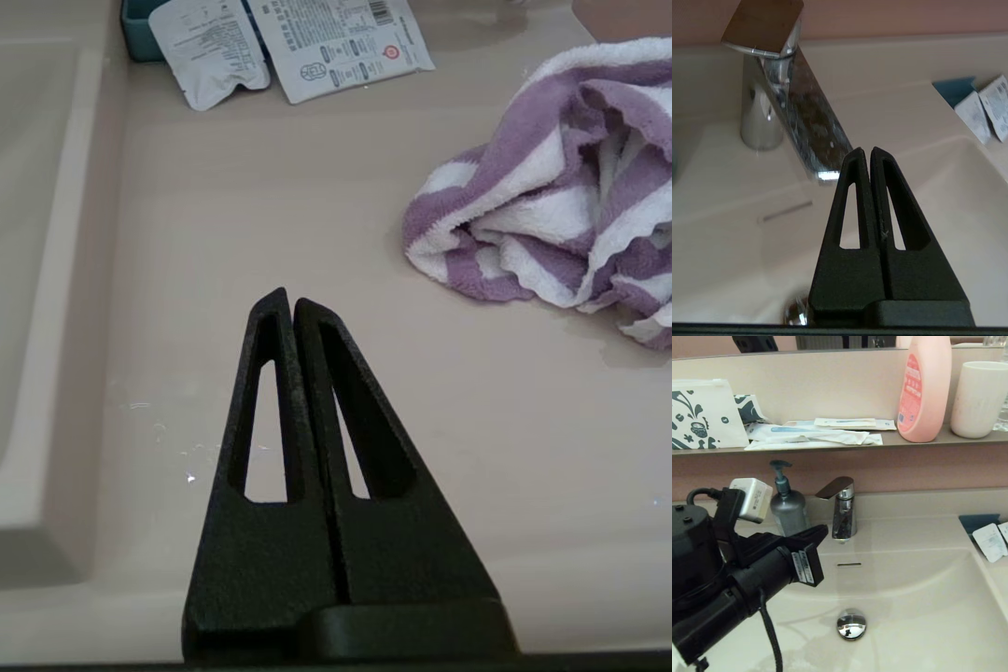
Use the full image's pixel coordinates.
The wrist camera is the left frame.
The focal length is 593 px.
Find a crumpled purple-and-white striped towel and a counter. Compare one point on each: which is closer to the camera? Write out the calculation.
Crumpled purple-and-white striped towel: at (624, 178), depth ≈ 27.9 cm
Counter: at (307, 233), depth ≈ 33.2 cm
Compare the depths: 27.9 < 33.2
Answer: crumpled purple-and-white striped towel
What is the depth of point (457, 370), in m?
0.279
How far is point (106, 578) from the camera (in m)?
0.232
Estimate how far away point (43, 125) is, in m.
0.381
